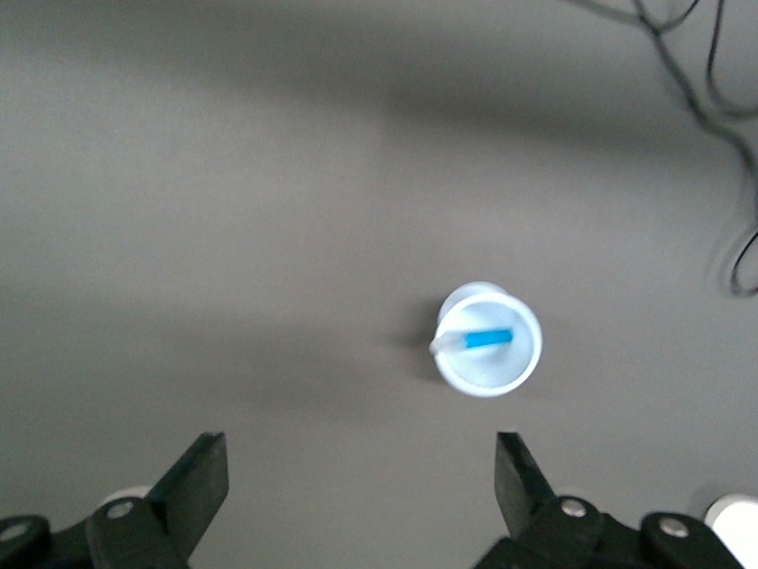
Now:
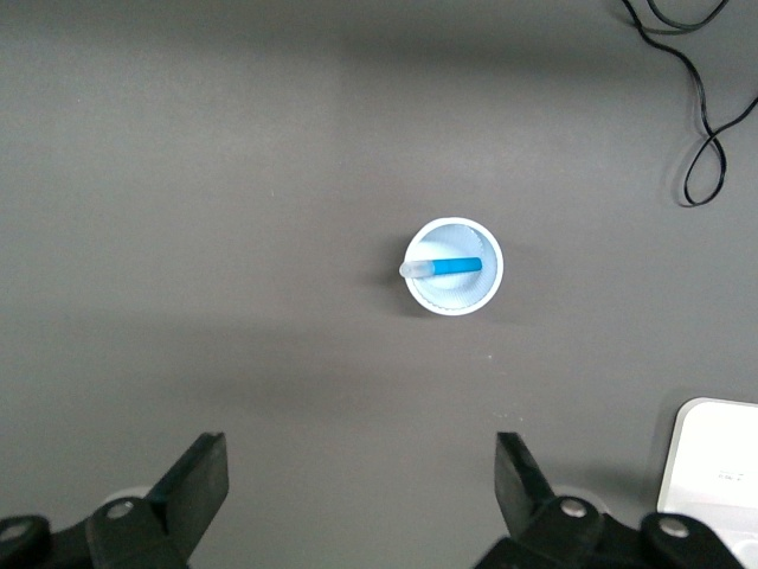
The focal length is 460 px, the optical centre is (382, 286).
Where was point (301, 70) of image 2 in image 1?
[344, 121]
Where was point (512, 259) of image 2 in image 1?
[544, 332]
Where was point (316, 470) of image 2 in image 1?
[318, 532]
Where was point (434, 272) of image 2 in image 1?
[466, 346]
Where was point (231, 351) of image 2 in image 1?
[242, 399]
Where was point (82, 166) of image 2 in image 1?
[111, 196]
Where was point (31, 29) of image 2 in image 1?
[79, 57]
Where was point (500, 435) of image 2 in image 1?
on the gripper
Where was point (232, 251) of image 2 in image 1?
[254, 297]
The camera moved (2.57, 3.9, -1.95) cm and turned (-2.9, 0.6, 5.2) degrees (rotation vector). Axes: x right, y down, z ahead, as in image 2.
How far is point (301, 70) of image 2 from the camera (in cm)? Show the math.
Same point in image 1: (344, 121)
Lens distortion: small
Without the rotation = (344, 121) rotated by (2.9, -0.6, -5.2) degrees = (322, 99)
Disparity in y = 99 − 70 = 29 px
Pixels from centre = 99 − 286 = -187 px
Depth = (focal length × move down − pixels from centre × move ahead) / disparity = (460 × 3.9 − (-187) × (-1.95)) / 29 = (1794 − 364.65) / 29 = 1429.35 / 29 = 49.3 cm
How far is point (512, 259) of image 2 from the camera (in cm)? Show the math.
Same point in image 1: (544, 332)
Lens distortion: small
Without the rotation = (544, 332) rotated by (2.9, -0.6, -5.2) degrees = (541, 294)
Disparity in y = 294 − 259 = 35 px
Pixels from centre = 294 − 286 = 8 px
Depth = (focal length × move down − pixels from centre × move ahead) / disparity = (460 × 3.9 − 8 × (-1.95)) / 35 = (1794 − (-15.6)) / 35 = 1809.6 / 35 = 51.7 cm
